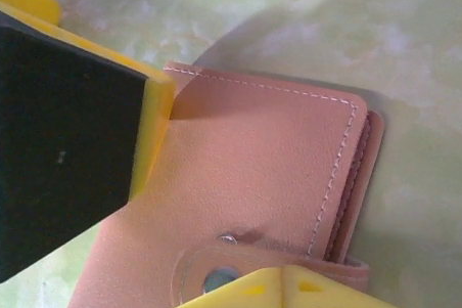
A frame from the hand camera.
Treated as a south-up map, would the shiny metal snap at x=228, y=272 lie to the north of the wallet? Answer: yes
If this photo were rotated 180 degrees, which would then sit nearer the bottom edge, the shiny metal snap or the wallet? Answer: the wallet
